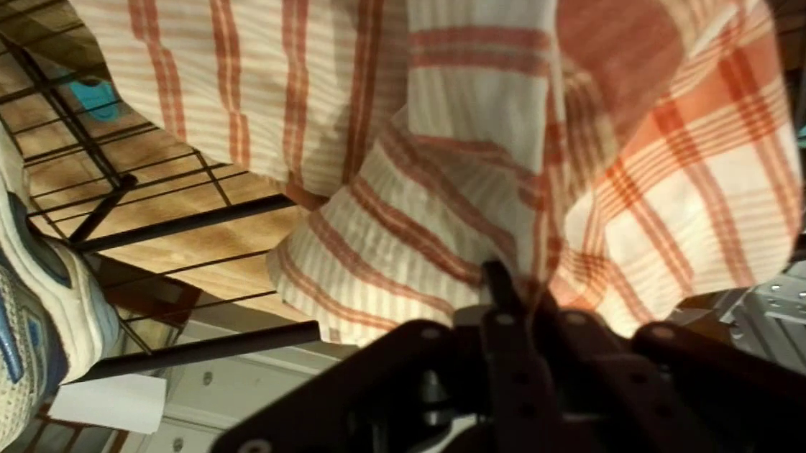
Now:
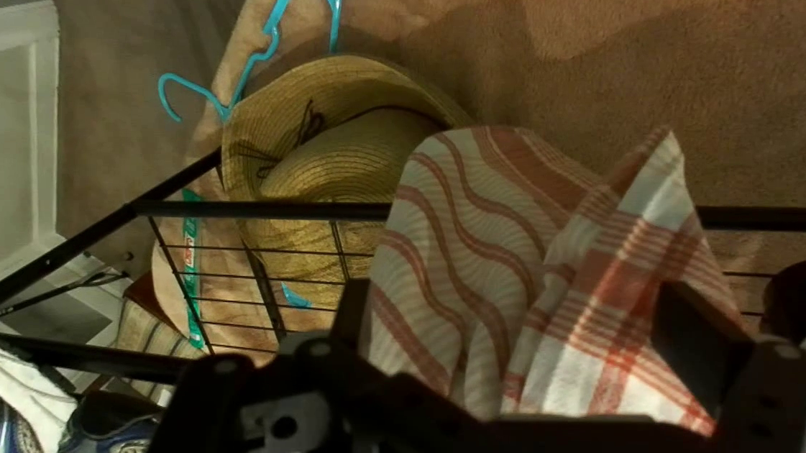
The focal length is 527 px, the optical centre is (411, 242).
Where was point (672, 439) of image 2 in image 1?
on the gripper
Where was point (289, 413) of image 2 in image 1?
on the gripper
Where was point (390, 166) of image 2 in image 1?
out of view
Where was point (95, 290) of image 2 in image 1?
out of view
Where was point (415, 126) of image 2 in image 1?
out of view
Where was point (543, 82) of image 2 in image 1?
out of view
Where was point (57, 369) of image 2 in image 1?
out of view
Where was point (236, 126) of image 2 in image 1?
out of view
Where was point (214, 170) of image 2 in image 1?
out of view
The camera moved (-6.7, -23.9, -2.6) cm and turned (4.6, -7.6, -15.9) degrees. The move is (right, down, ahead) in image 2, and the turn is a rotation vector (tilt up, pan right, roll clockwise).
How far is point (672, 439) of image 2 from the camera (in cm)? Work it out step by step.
In image 1: it moves with the camera, so can't triangulate
Depth by eye ≈ 9.1 cm
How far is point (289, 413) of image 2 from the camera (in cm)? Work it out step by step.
In image 1: it moves with the camera, so can't triangulate
Depth by eye ≈ 11.3 cm
